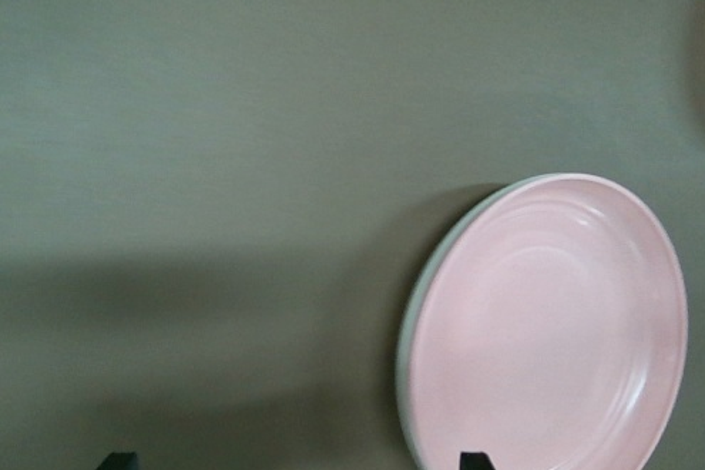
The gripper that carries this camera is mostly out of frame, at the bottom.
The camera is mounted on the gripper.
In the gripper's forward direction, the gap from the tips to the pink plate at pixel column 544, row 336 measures 15.6cm.
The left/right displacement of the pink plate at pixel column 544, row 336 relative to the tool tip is 13.2cm to the right.
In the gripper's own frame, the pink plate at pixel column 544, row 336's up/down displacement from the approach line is 0.2cm up.
